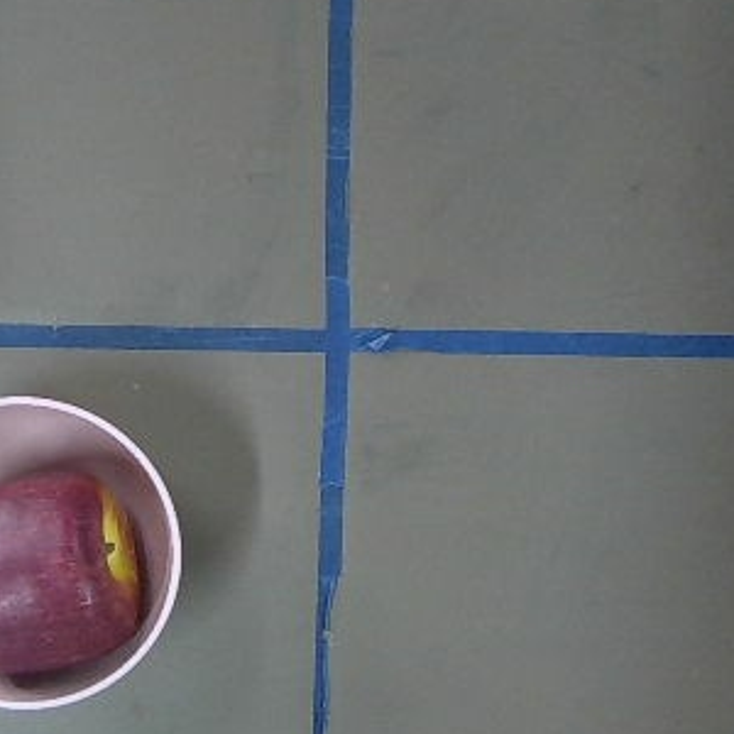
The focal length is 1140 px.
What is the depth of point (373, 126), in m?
0.472
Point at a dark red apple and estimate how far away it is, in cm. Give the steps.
Pixel: (33, 568)
Endpoints: (11, 482), (58, 670)
Size in the image = √((58 − 11)² + (670 − 482)²) = 194 px
Real size ≈ 7.3 cm
Depth = focal length × real size ÷ size in the image = 1140 × 7.3 ÷ 194 = 42.9 cm
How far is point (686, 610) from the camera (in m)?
0.489
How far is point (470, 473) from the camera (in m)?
0.484
